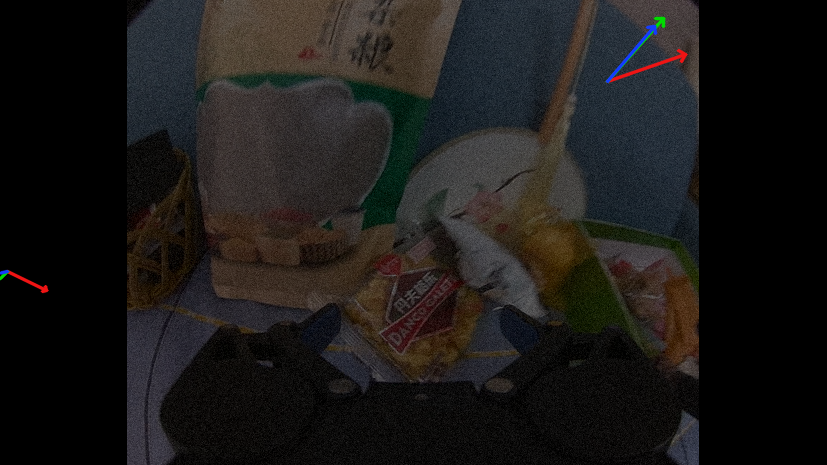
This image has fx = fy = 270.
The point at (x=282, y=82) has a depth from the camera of 10.5 cm.
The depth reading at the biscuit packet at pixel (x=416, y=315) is 16.3 cm.
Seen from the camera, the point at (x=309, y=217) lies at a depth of 14.5 cm.
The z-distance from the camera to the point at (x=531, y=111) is 18.5 cm.
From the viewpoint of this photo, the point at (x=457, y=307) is 18.1 cm away.
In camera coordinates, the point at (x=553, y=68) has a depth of 16.9 cm.
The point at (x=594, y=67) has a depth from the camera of 17.0 cm.
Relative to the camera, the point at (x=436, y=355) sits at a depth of 15.5 cm.
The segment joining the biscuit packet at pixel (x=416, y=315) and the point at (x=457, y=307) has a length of 3.3 cm.
